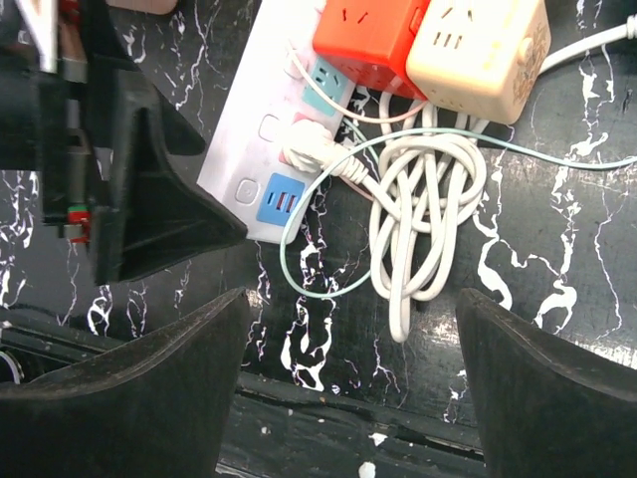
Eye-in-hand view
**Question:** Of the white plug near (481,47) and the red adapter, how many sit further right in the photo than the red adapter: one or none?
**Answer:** One

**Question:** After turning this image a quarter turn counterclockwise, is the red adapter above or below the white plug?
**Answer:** Below

